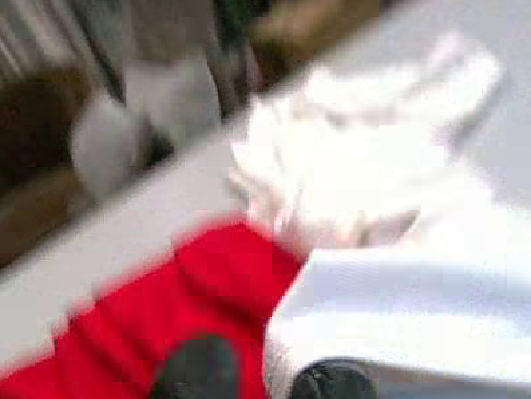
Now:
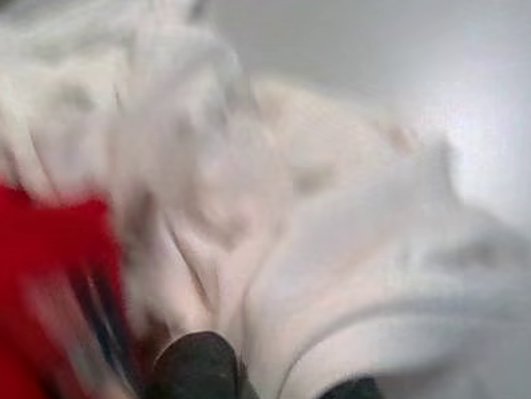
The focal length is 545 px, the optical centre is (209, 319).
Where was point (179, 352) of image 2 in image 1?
on the gripper
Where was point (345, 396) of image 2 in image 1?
on the gripper
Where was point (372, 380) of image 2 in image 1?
on the gripper
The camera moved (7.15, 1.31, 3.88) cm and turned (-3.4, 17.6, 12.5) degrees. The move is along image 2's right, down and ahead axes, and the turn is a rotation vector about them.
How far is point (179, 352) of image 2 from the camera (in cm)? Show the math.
Same point in image 1: it moves with the camera, so can't triangulate
Estimated depth ≈ 7.5 cm
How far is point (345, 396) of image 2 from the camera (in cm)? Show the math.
Same point in image 1: it moves with the camera, so can't triangulate
Estimated depth ≈ 6.8 cm
